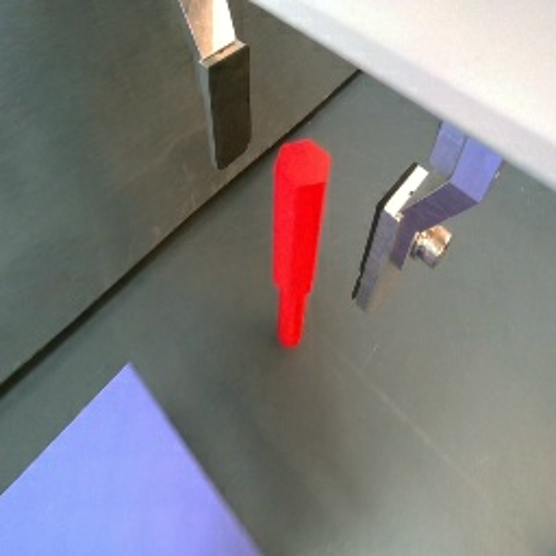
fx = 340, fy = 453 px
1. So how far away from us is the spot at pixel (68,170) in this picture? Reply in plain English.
Maybe 20.2 centimeters.
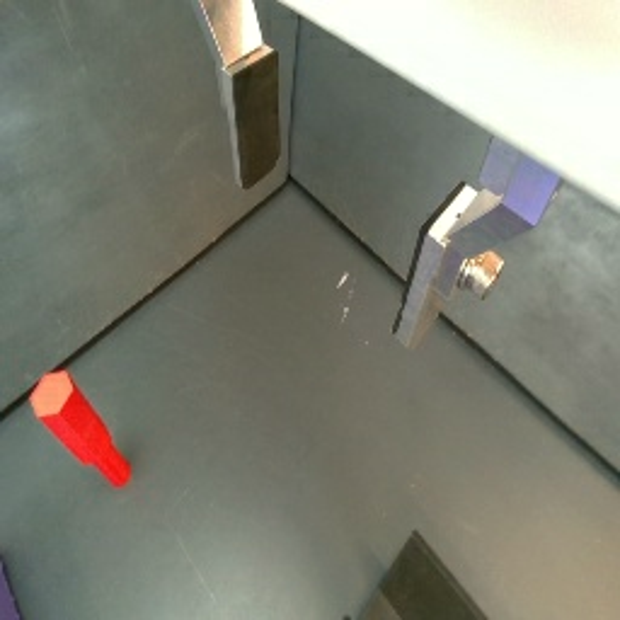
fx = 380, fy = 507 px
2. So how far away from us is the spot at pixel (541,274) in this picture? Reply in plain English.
Maybe 30.3 centimeters.
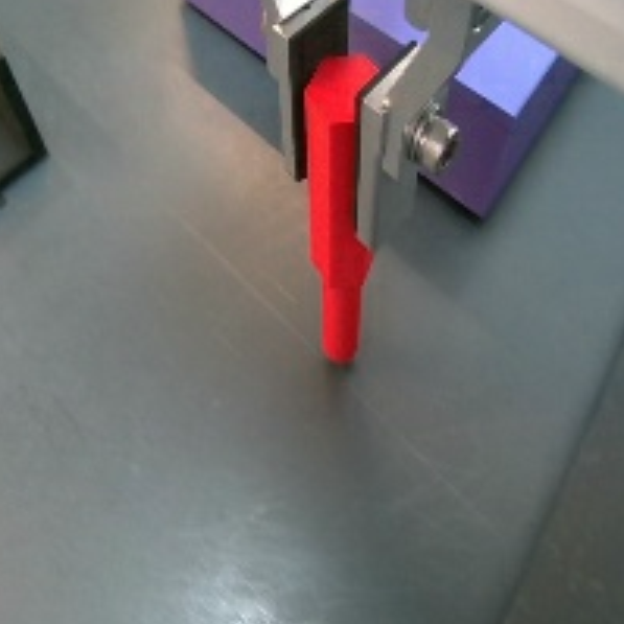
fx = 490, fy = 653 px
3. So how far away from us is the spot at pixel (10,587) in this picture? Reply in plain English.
Maybe 17.8 centimeters.
